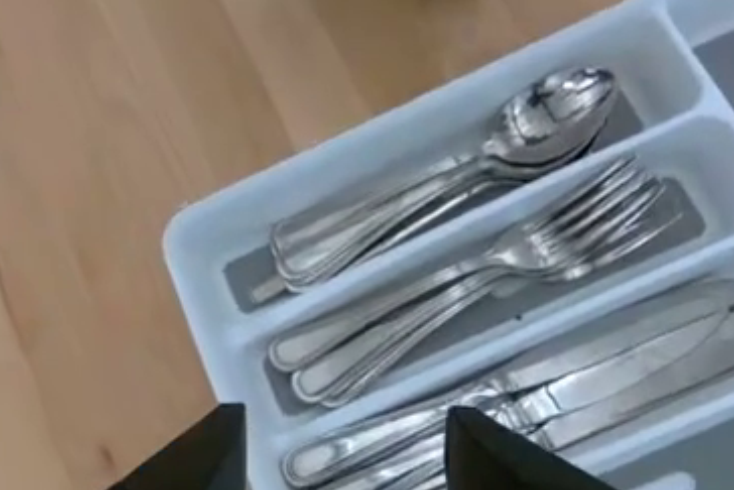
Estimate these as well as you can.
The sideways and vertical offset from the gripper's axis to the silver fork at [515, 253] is 101 millimetres to the right and 28 millimetres down.
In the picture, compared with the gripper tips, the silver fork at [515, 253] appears higher.
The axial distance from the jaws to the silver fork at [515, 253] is 213 millimetres.
